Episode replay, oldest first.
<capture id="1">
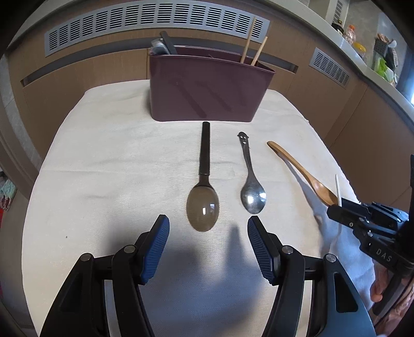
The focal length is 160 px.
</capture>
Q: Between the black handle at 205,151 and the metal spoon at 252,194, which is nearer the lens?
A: metal spoon
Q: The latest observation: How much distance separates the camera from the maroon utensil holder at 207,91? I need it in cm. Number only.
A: 19.9
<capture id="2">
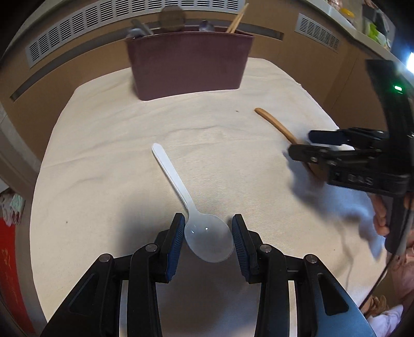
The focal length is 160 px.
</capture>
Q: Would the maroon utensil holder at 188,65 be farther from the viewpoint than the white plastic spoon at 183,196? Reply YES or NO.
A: YES
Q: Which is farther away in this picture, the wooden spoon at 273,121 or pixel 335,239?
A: wooden spoon at 273,121
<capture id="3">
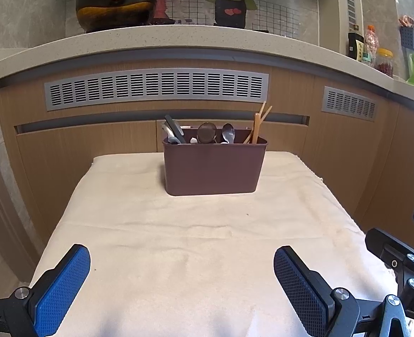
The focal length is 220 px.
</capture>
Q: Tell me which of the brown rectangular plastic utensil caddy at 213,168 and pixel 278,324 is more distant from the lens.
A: brown rectangular plastic utensil caddy at 213,168
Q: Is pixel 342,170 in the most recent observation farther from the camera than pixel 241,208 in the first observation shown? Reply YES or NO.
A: YES
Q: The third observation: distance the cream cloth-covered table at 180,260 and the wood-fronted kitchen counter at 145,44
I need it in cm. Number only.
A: 44.2
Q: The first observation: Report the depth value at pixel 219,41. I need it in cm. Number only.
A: 28.6
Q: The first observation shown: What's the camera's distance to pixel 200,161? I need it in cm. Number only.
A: 18.7
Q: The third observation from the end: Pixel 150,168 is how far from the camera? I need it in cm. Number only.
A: 17.0
